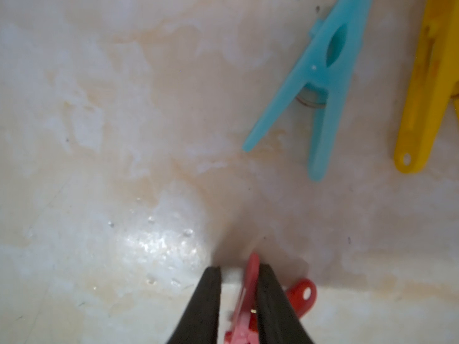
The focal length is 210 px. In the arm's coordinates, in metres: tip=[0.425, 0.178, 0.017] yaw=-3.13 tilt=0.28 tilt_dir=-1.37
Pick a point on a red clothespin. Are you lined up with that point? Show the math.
Red clothespin: pixel (242, 336)
Going straight down, the gripper lands at: (236, 278)
Gap right in the image: about 0.003 m
Gap up in the image: about -0.021 m
Image right, in the arm's axes = (cos(yaw), sin(yaw)) = (cos(-3.13), sin(-3.13)) = (-1.000, -0.012)
Image up, in the arm's axes = (-sin(yaw), cos(yaw)) = (0.012, -1.000)
Move = gap right * image right + gap up * image up = 0.003 * (-1.000, -0.012) + (-0.021) * (0.012, -1.000) = (-0.003, 0.021) m
Target = tip + move = (0.425, 0.178) + (-0.003, 0.021) = (0.422, 0.199) m
Distance to move = sqrt((-0.003)^2 + 0.021^2) = 0.021 m
Lined up (within 0.02 m)? 0.021 >= 0.02, so no
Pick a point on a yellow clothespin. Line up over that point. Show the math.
Yellow clothespin: pixel (457, 58)
Going straight down, the gripper lands at: (236, 278)
Gap right in the image: about 0.068 m
Gap up in the image: about 0.084 m
Image right, in the arm's axes = (cos(yaw), sin(yaw)) = (cos(-3.13), sin(-3.13)) = (-1.000, -0.012)
Image up, in the arm's axes = (-sin(yaw), cos(yaw)) = (0.012, -1.000)
Move = gap right * image right + gap up * image up = 0.068 * (-1.000, -0.012) + 0.084 * (0.012, -1.000) = (-0.067, -0.085) m
Target = tip + move = (0.425, 0.178) + (-0.067, -0.085) = (0.358, 0.093) m
Distance to move = sqrt((-0.067)^2 + (-0.085)^2) = 0.108 m
Lined up before the move (within 0.02 m)? 0.108 >= 0.02, so no
